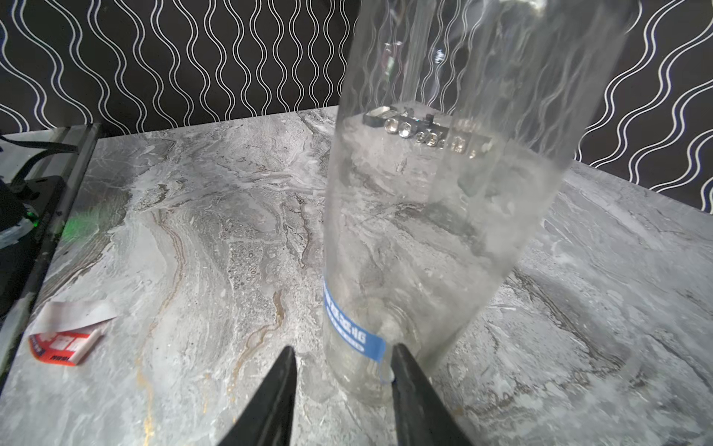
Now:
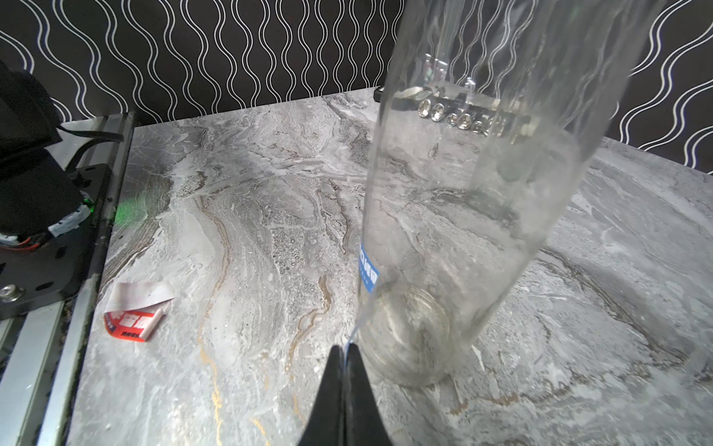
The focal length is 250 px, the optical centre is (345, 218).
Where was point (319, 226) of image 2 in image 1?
[279, 239]
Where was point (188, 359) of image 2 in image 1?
[122, 383]
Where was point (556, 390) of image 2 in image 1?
[500, 401]
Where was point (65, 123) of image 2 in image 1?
[21, 133]
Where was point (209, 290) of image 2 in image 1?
[156, 308]
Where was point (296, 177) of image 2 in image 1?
[262, 190]
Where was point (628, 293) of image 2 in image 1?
[573, 302]
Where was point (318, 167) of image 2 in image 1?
[285, 180]
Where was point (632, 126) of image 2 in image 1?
[583, 145]
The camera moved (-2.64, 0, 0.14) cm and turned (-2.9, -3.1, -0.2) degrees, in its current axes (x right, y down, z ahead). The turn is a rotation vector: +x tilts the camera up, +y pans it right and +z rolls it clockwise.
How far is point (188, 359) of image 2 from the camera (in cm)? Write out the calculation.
Match in image 1: (122, 383)
Lens distortion: small, but non-square pixels can throw off triangulation
Depth by eye ≈ 16.9 cm
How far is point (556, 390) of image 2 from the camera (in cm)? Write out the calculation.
Match in image 1: (500, 401)
Lens distortion: small, but non-square pixels can throw off triangulation
Depth by eye ≈ 15.9 cm
